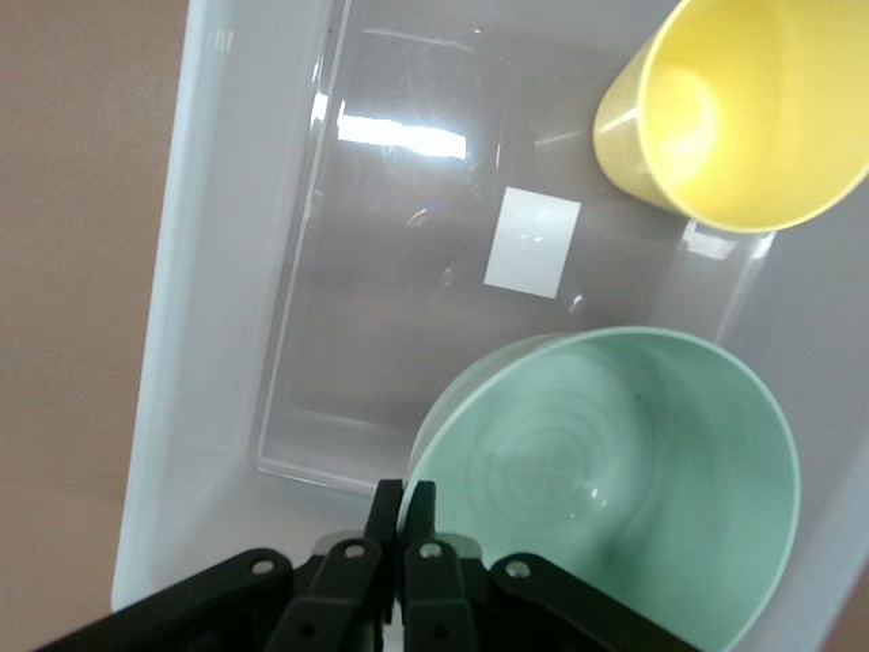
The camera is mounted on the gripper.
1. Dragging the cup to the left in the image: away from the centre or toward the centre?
Toward the centre
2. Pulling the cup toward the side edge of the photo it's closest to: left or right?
Right
